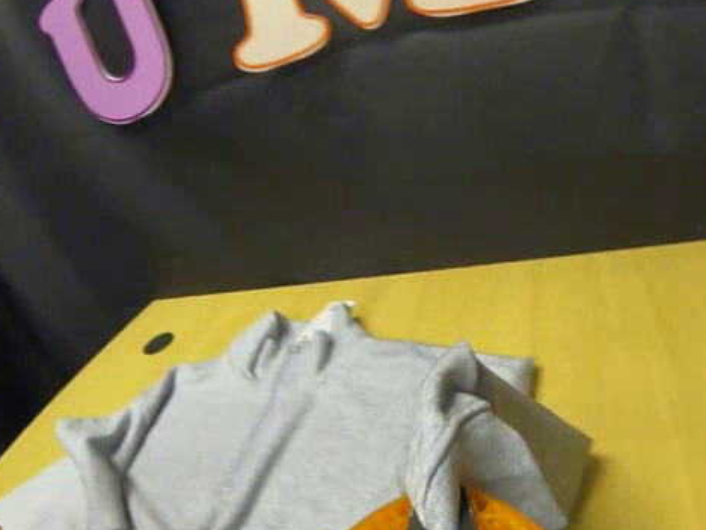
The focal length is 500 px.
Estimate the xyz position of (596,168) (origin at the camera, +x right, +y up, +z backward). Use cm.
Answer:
(28.6, 13.5, -51.6)

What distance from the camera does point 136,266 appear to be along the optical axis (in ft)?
2.622

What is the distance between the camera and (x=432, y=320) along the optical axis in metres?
0.539

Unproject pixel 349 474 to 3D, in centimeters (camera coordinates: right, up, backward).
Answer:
(-0.9, -18.7, -35.1)

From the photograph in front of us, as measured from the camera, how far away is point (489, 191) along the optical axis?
1.871 feet

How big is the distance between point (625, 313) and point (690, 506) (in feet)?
0.850

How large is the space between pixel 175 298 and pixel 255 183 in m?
0.310

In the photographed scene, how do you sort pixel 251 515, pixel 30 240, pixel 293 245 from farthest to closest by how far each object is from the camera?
pixel 30 240
pixel 293 245
pixel 251 515

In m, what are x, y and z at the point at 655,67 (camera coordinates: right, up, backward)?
(0.331, 0.265, -0.429)

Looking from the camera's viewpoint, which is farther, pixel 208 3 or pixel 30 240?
pixel 30 240

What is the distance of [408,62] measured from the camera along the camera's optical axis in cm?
51.1

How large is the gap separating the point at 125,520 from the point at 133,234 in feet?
1.773

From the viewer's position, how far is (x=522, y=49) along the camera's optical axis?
18.41 inches

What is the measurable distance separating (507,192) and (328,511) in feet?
1.471

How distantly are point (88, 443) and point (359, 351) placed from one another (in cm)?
31.9

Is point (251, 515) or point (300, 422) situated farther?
point (300, 422)

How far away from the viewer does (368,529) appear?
10.8 cm

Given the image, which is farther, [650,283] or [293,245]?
[293,245]

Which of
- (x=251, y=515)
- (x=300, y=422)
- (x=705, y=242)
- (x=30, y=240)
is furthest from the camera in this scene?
(x=30, y=240)

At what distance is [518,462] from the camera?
0.467ft

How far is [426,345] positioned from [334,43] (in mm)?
402

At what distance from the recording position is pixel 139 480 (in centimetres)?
39.5

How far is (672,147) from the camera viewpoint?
471 mm
